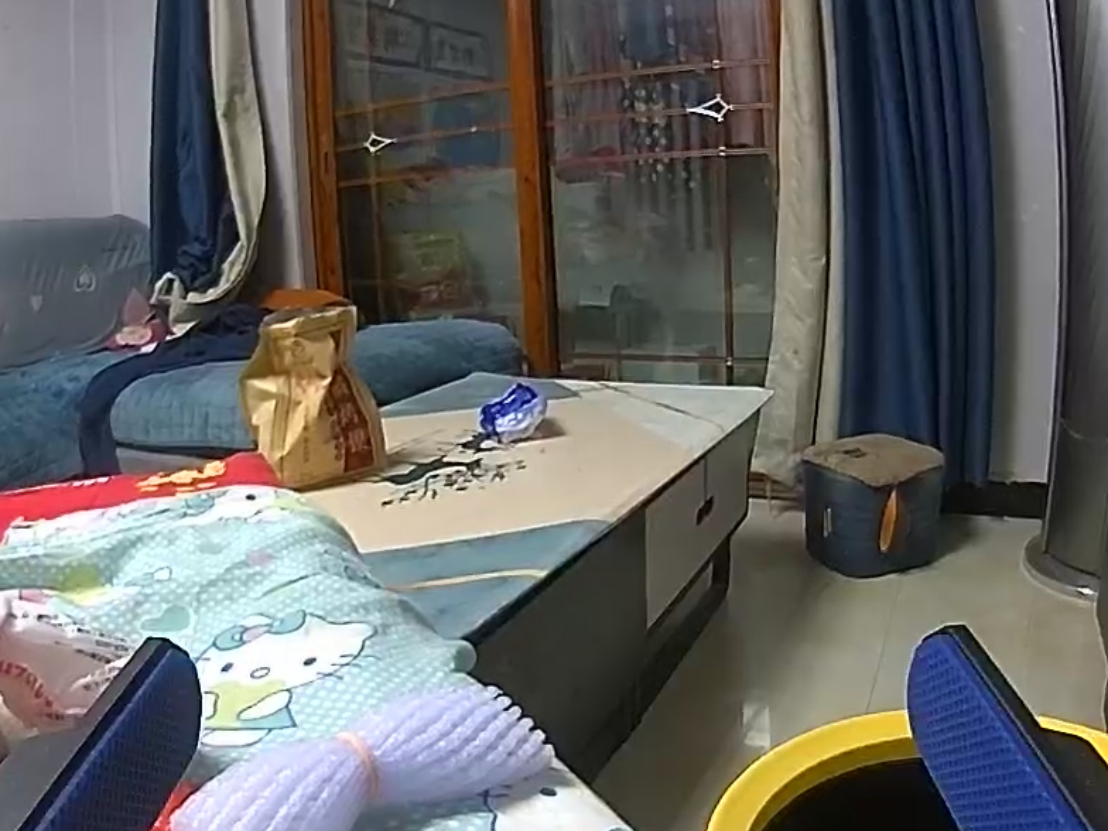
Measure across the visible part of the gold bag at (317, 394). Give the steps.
True size: about 18.4 cm
Endpoints: (242, 412), (364, 384)
Size in the image = sqrt((364 - 242)^2 + (412 - 384)^2) = 125 px
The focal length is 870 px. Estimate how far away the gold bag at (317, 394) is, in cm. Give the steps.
Distance = focal length * true size / size in the image = 870 * 18.4 / 125 = 128.1 cm
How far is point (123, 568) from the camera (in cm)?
52.0
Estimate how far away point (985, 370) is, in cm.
188.1
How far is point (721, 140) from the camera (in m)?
2.412
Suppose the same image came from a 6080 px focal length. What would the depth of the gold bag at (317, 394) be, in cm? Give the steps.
Distance = focal length * true size / size in the image = 6080 * 18.4 / 125 = 895.0 cm
